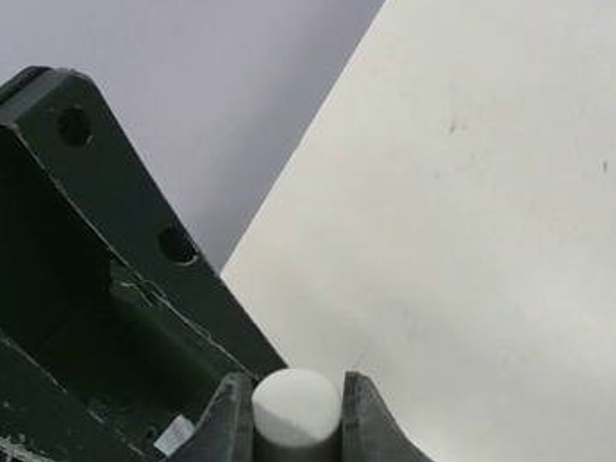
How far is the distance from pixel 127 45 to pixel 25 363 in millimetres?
538

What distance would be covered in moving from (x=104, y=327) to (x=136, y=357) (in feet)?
0.04

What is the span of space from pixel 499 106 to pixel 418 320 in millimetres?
163

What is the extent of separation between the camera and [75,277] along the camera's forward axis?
0.573ft

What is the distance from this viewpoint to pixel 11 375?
144 mm

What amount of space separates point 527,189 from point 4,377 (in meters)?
0.42

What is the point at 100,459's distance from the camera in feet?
0.48

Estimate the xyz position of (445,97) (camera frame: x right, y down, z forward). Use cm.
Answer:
(10.5, -10.1, 60.0)

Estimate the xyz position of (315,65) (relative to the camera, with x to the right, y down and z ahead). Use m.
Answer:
(0.006, -0.153, 0.734)

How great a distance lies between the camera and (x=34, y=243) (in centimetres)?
16.7

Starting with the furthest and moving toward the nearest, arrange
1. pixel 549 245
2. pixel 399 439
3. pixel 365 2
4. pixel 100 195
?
pixel 365 2
pixel 549 245
pixel 100 195
pixel 399 439

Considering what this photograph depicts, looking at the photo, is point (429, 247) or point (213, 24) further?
point (213, 24)

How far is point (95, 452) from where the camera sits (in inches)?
5.76

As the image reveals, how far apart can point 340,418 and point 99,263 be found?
7.2cm

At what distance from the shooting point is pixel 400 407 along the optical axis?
20.40 inches

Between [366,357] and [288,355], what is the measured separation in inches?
3.34

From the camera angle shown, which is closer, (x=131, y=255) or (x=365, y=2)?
(x=131, y=255)

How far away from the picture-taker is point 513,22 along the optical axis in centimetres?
57.6

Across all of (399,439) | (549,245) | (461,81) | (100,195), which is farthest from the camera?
(461,81)

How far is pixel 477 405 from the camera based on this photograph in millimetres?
477

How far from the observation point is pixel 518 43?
0.57 m

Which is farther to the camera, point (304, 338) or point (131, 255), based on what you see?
point (304, 338)

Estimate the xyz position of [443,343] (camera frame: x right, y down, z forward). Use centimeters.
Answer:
(9.1, 7.6, 51.3)
